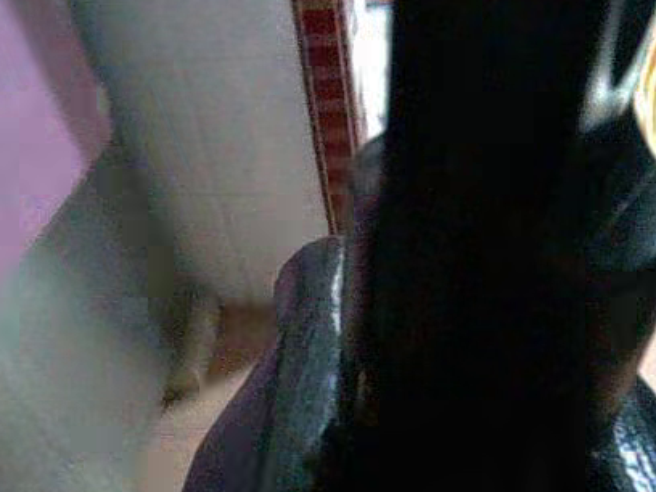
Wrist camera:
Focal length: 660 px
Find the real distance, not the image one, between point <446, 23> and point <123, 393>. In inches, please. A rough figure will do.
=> Somewhere around 36 inches.
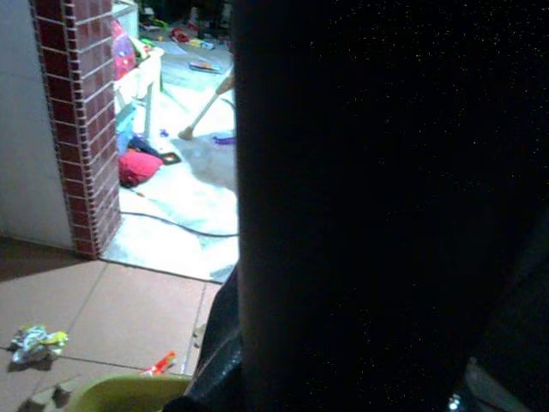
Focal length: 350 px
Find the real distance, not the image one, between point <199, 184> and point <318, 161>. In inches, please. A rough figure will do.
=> Somewhere around 49 inches.
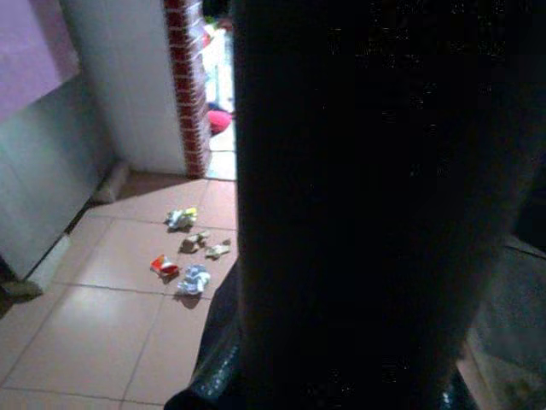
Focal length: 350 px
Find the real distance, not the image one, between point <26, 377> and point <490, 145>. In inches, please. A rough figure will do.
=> Somewhere around 41 inches.
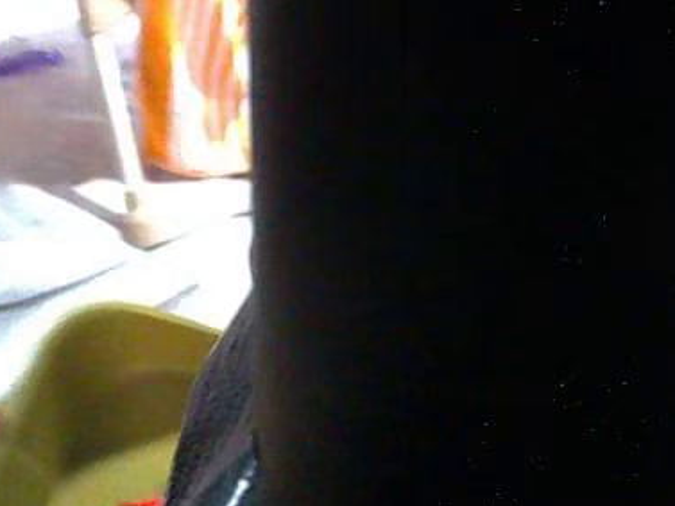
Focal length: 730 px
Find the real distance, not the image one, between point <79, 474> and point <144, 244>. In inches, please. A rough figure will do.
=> Somewhere around 23 inches.
